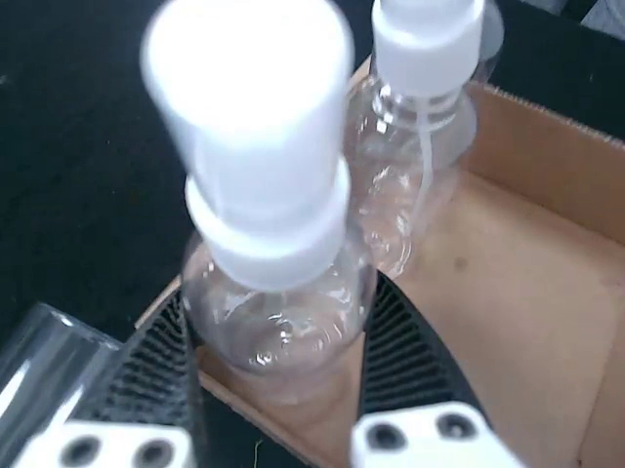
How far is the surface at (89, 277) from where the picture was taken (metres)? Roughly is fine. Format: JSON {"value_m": 0.20}
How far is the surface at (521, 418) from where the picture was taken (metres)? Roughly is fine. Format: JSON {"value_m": 0.17}
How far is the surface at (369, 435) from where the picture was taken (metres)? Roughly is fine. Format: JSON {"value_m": 0.08}
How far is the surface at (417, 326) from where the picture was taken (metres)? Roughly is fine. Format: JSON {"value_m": 0.11}
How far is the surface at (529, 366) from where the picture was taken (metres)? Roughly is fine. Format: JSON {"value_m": 0.18}
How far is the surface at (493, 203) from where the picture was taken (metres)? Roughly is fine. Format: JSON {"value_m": 0.21}
